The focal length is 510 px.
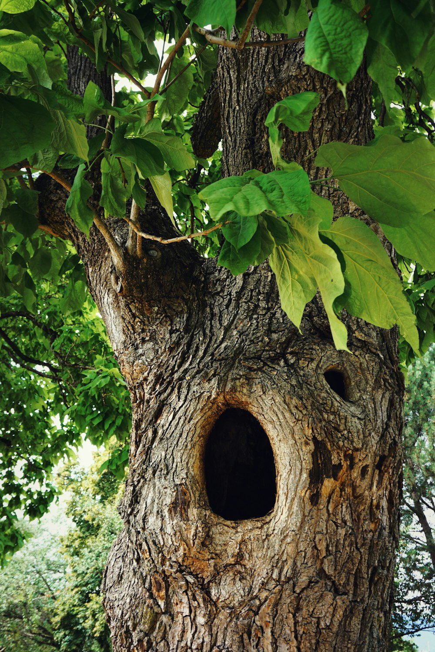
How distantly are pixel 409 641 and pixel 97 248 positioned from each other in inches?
665

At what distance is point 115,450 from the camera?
460cm

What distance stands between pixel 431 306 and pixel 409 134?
1.55 m

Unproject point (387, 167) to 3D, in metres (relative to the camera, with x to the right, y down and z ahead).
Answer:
(0.25, -0.23, 0.74)

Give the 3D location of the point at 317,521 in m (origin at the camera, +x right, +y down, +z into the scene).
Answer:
(0.28, 0.55, 1.44)

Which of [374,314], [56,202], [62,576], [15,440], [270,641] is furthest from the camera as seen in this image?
[62,576]

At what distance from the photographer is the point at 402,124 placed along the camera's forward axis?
10.7 ft

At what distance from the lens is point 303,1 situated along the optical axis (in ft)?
3.87

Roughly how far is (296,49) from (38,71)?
138 centimetres

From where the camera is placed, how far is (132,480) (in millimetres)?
1737

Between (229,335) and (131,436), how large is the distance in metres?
0.53

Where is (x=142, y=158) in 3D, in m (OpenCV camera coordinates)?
(-0.14, -0.31, 0.93)

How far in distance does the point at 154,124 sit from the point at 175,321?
1.05 metres

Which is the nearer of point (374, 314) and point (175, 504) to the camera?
point (374, 314)

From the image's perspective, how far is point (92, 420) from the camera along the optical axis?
4.01 meters

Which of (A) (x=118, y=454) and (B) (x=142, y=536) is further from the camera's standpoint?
(A) (x=118, y=454)

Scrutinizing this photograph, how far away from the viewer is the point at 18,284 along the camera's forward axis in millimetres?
2271

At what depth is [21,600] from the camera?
64.3 ft

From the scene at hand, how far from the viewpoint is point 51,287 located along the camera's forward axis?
20.8ft

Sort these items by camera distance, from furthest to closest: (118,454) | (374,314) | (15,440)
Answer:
1. (15,440)
2. (118,454)
3. (374,314)

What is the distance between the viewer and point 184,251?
2.19 meters

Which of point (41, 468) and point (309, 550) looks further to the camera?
point (41, 468)

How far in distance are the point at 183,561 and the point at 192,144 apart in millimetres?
2509
